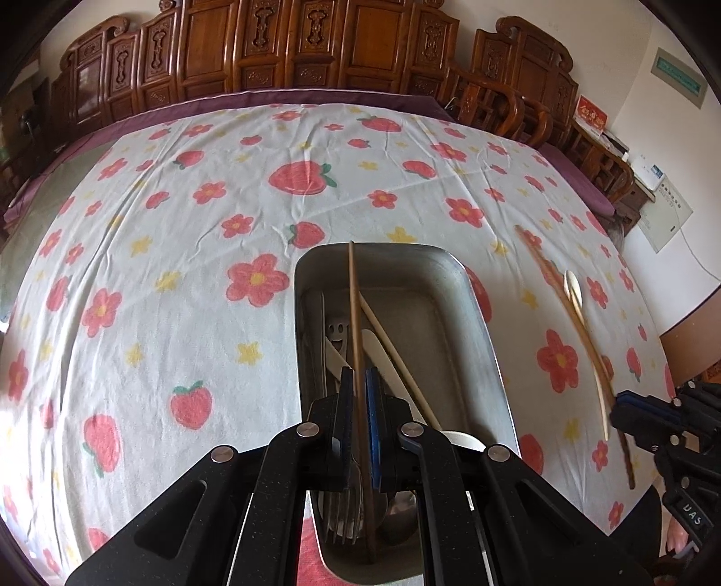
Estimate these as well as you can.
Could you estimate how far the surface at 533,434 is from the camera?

7.4 inches.

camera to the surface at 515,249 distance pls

12.0 inches.

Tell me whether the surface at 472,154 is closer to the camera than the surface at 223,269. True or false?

False.

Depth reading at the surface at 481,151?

17.8 inches.

